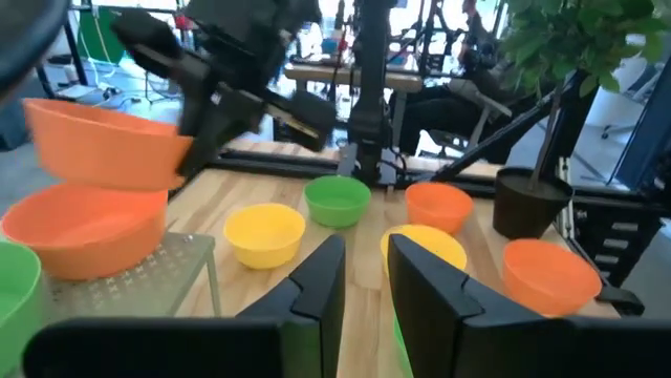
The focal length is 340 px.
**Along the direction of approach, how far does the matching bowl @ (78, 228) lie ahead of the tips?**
0.181 metres

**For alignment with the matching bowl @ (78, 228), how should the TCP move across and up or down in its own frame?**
left by 0.249 metres, then down by 0.080 metres

